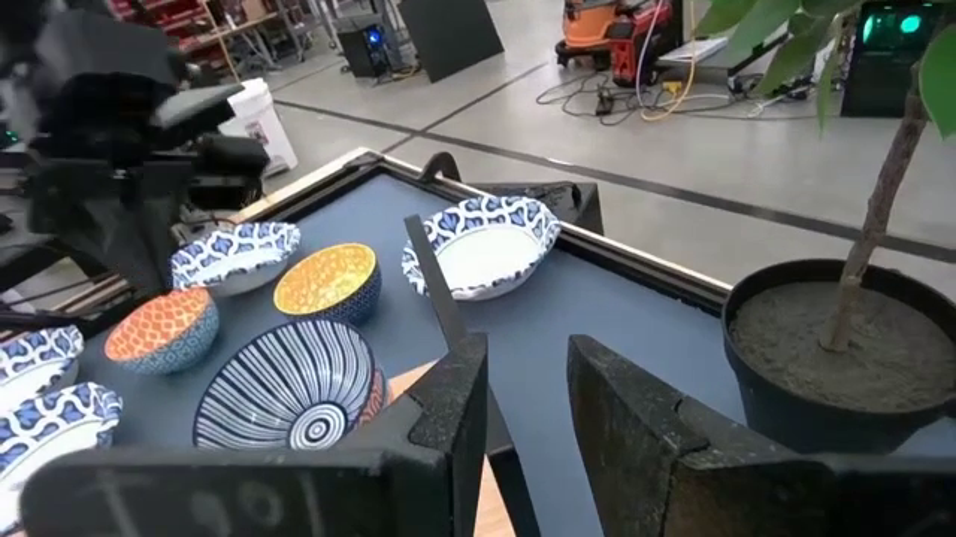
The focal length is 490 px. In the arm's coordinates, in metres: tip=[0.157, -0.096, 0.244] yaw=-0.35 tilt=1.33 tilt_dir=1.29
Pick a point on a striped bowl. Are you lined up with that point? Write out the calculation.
Striped bowl: at (292, 393)
Spot straight below the gripper: below the image
Offset right in the image ≈ -0.197 m
Offset up in the image ≈ 0.156 m
Image right, in the arm's axes = (cos(yaw), sin(yaw)) = (cos(-0.35), sin(-0.35)) = (0.939, -0.343)
Image up, in the arm's axes = (-sin(yaw), cos(yaw)) = (0.343, 0.939)
Move = offset right × image right + offset up × image up = -0.197 × (0.939, -0.343) + 0.156 × (0.343, 0.939) = (-0.131, 0.214) m
Target = tip + move = (0.157, -0.096) + (-0.131, 0.214) = (0.026, 0.118) m
Length of the move = √((-0.131)² + 0.214²) = 0.251 m
Lined up (within 0.02 m)? 0.251 ≥ 0.02, so no
